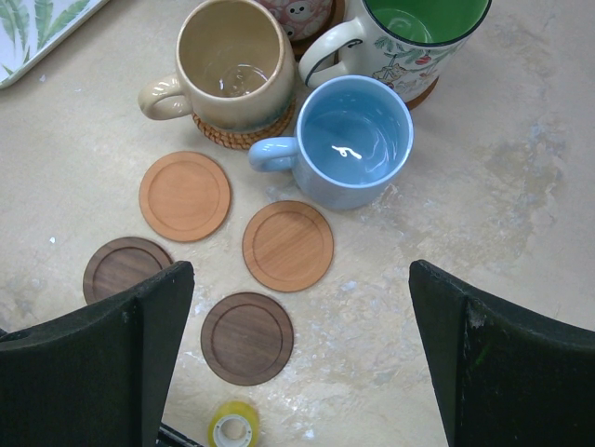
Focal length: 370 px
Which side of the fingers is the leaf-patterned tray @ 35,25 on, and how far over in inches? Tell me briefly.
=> 10.6 inches left, roughly.
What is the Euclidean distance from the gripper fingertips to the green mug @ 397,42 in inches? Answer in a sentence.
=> The gap is 7.8 inches.
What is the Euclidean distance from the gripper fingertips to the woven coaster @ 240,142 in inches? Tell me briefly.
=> 9.7 inches away.
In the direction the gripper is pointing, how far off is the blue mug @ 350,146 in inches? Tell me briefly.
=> Estimated 8.3 inches.
